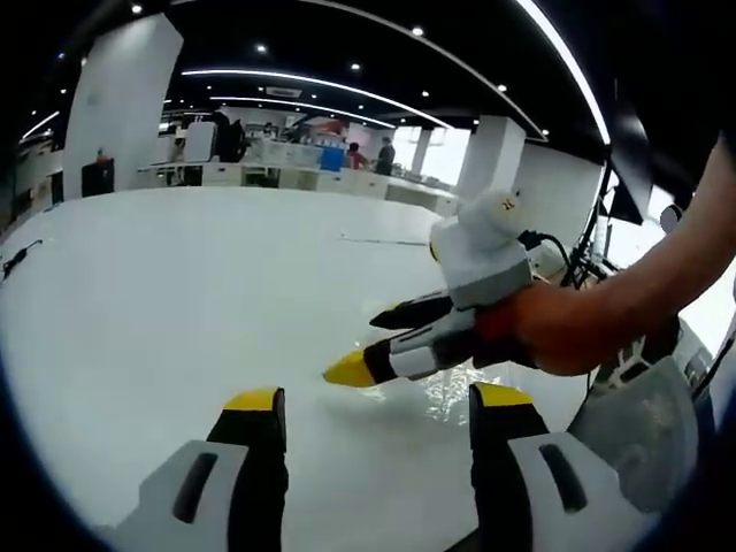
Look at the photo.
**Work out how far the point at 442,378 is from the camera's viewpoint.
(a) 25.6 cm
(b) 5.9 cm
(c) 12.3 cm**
(a)

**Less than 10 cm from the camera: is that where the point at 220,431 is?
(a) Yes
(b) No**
(a)

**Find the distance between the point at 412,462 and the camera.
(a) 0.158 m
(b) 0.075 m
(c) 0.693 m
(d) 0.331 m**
(a)

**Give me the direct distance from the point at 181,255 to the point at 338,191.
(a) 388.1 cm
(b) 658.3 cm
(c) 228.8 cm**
(c)

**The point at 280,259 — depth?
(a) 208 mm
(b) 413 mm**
(b)

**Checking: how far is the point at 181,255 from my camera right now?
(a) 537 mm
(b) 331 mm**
(b)

